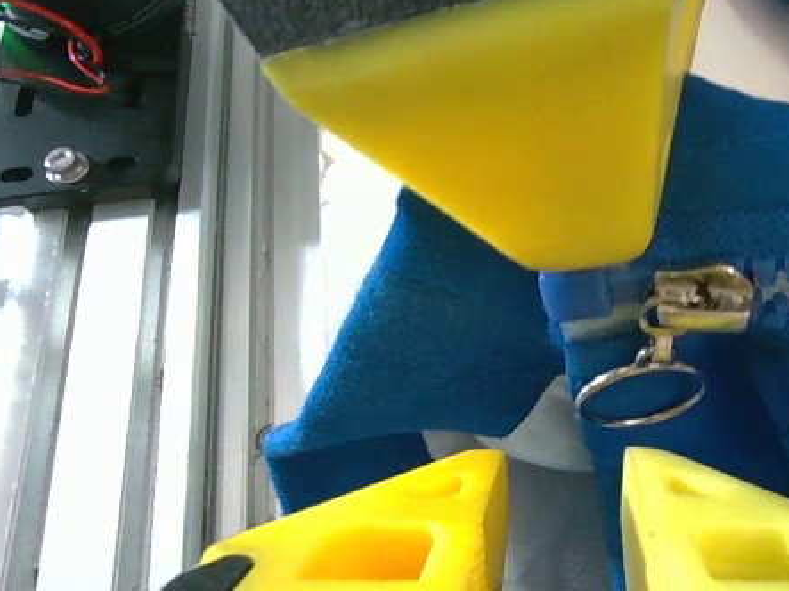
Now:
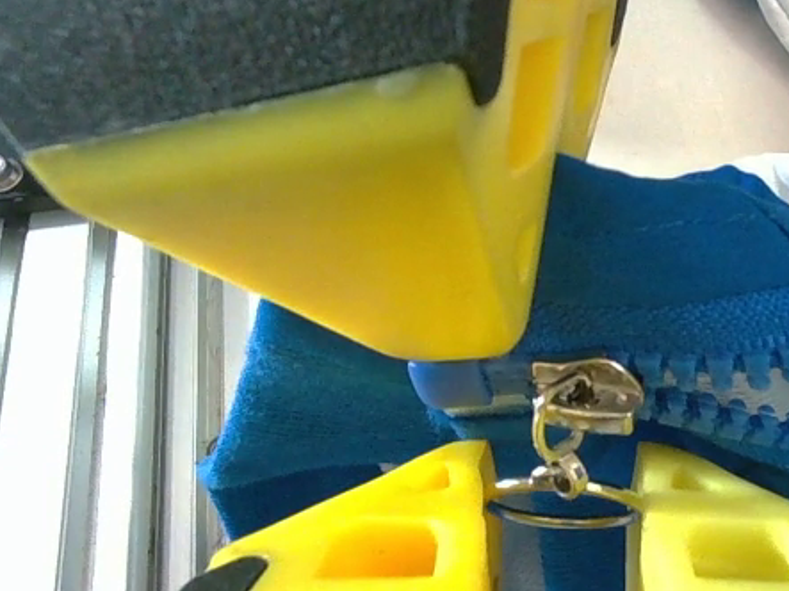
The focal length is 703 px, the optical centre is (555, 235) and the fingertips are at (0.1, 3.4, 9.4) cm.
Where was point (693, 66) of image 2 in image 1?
[735, 75]
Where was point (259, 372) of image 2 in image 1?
[369, 313]
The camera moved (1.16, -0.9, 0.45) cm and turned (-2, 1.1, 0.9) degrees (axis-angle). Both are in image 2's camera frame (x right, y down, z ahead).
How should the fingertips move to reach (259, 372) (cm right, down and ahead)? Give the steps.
Same point in image 1: (369, 313)
Lens distortion: small
With the camera's turn undone = (369, 313) rotated by (2, -1.1, -0.9) degrees = (356, 292)
Parallax in x = 356 - 259 = 97 px
Pixels from centre = 356 - 555 = -199 px
Depth = (focal length · move right - pixels from centre · move ahead) / parallax = (703 · 1.16 - (-199) · 0.45) / 97 = (815.48 - (-89.55)) / 97 = 905.03 / 97 = 9.3 cm
Right of the camera = (x - centre x) · depth / focal length = (259 - 555) · 9.3 / 703 = -3.9 cm
Down from the camera = (y - centre y) · depth / focal length = (372 - 235) · 9.3 / 703 = 1.8 cm
Offset = (right, down, depth) - fingertips = (-3.9, 1.8, 9.3) - (0.1, 3.4, 9.4) = (-4.0, -1.6, -0.1) cm
Between the fingers? maybe
